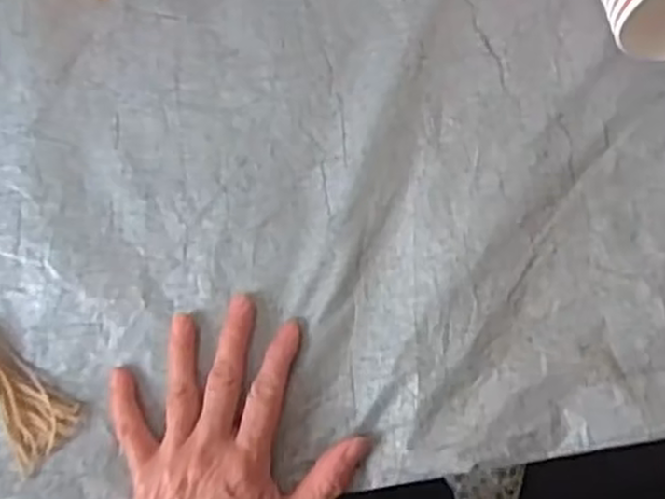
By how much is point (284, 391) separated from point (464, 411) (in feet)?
0.375

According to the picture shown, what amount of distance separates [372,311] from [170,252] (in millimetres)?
145

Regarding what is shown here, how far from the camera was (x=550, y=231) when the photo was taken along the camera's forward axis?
0.505m

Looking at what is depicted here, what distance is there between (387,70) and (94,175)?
22.3 cm

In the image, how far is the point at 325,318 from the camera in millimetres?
506

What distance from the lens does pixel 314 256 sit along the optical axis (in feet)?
1.686

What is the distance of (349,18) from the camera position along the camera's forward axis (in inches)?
21.62

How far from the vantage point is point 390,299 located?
0.503 metres

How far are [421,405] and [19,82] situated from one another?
37.2 cm

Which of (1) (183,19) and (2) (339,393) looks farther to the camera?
(1) (183,19)

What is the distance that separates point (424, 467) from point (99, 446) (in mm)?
204

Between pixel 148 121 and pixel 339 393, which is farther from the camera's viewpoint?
pixel 148 121

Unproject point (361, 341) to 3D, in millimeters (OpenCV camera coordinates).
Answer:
(20, 58, 500)

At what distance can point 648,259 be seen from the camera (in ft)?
1.636

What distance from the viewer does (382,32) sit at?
0.542m

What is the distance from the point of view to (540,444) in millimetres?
479

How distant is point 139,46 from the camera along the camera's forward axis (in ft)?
1.835

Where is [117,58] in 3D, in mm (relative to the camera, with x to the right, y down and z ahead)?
(-161, -146, 559)

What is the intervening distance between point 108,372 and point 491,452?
25.0 centimetres

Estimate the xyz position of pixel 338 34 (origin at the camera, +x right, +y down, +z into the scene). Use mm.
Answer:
(5, -165, 547)
